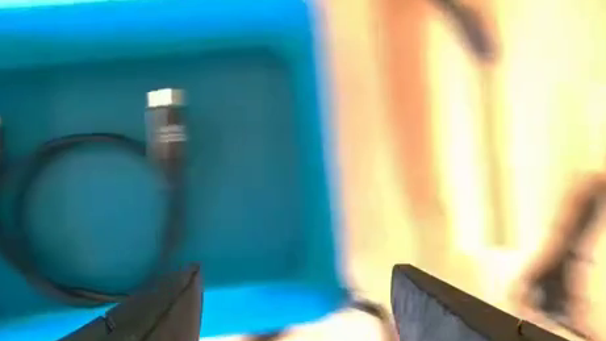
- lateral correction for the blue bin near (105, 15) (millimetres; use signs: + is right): -98
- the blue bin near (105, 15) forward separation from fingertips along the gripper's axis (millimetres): 157
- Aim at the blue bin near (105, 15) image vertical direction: up
